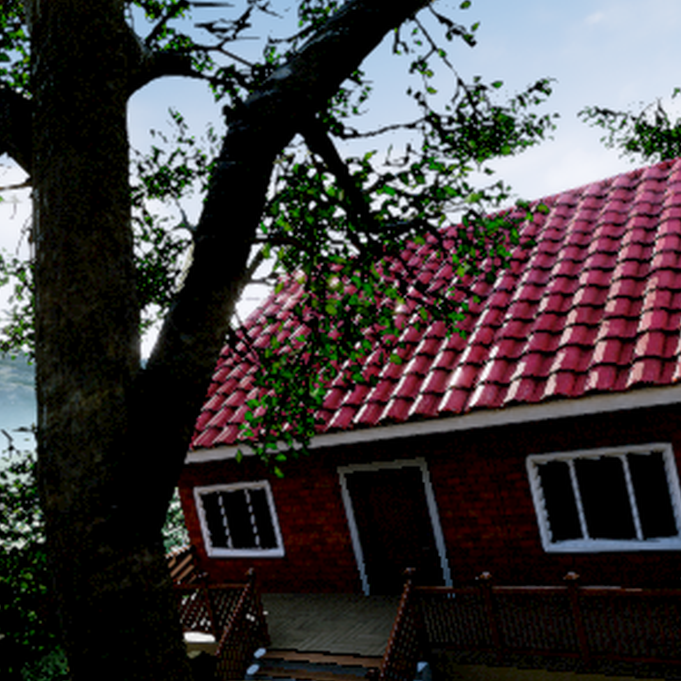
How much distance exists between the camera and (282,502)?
13.2 meters

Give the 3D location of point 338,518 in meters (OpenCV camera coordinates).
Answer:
(0.01, 3.04, 12.50)

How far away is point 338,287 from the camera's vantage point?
238 inches

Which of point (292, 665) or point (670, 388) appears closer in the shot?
point (670, 388)

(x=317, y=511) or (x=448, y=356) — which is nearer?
(x=448, y=356)

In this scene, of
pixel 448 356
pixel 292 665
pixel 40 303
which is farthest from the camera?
pixel 448 356

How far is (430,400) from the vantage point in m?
10.7

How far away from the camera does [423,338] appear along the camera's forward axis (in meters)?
12.3

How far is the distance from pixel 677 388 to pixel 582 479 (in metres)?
2.08

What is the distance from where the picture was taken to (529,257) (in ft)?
42.0

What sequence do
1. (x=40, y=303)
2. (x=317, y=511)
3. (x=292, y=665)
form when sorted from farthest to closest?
(x=317, y=511) → (x=292, y=665) → (x=40, y=303)

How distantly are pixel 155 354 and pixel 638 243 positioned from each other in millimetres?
9931

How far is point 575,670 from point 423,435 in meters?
4.15

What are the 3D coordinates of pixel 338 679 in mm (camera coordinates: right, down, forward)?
(6, 4569, 9786)

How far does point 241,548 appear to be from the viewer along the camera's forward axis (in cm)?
1400

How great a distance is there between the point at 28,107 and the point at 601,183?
40.9ft

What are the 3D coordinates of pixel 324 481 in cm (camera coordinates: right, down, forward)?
(-23, 242, 1258)

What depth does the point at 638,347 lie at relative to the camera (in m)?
9.18

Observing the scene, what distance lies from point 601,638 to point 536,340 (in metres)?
4.15

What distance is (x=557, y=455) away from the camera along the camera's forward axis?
1004 centimetres

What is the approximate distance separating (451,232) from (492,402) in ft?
21.5

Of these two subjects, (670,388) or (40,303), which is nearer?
(40,303)

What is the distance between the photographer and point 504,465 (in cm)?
1056
